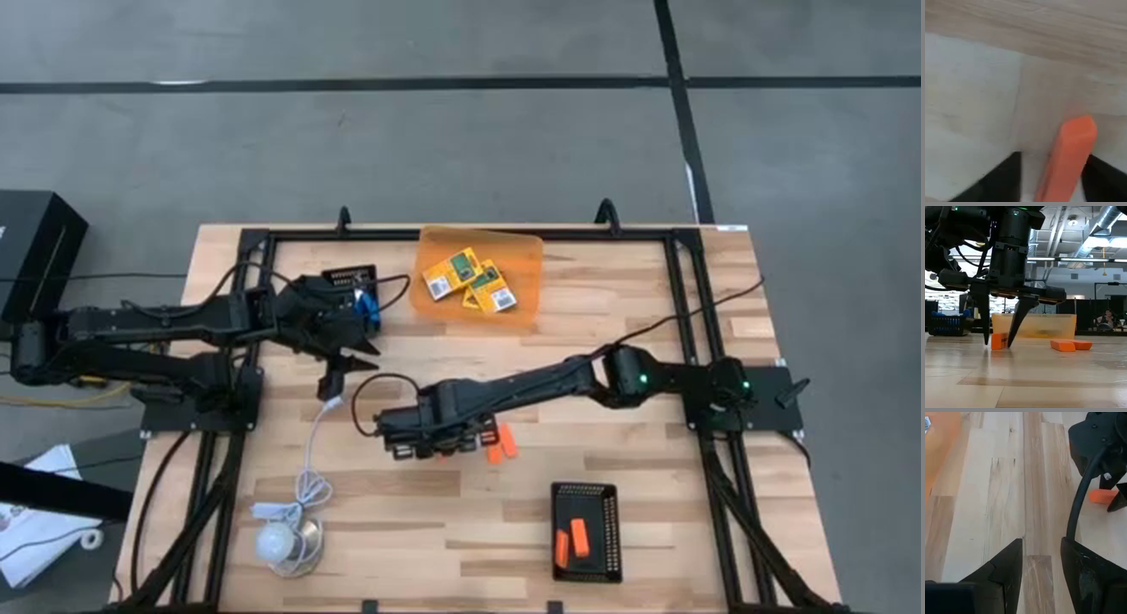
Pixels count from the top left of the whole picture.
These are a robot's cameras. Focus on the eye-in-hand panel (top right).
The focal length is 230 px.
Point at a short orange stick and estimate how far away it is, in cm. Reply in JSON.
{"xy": [1061, 174], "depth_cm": 9.4}
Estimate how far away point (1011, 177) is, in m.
0.078
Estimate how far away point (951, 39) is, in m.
0.096
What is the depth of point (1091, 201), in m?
0.089
